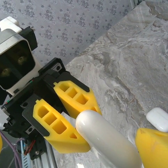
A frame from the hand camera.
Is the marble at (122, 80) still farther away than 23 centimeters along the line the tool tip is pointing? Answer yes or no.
Yes.
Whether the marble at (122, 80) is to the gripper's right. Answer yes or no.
Yes.
